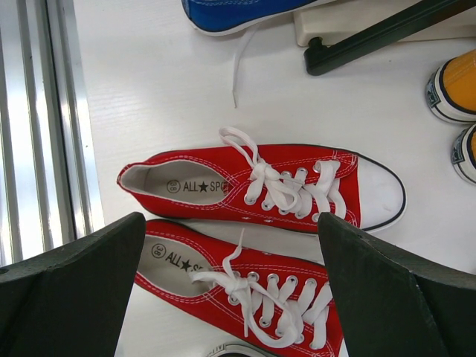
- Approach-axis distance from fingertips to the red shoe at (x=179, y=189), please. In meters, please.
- about 0.092 m
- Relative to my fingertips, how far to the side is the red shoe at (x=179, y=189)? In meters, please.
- left 0.051 m
